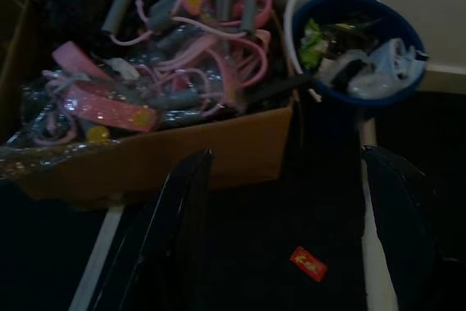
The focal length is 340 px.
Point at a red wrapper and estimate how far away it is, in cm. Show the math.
Position in the image: (308, 263)
Edges: (293, 253), (324, 275)
Size in the image = √((324 − 293)² + (275 − 253)²) = 38 px
Physical size ≈ 8.4 cm
Distance = focal length × physical size ÷ size in the image = 340 × 8.4 ÷ 38 = 75.2 cm
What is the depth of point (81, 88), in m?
0.514
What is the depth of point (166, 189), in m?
0.083
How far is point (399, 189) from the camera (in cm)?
8.5
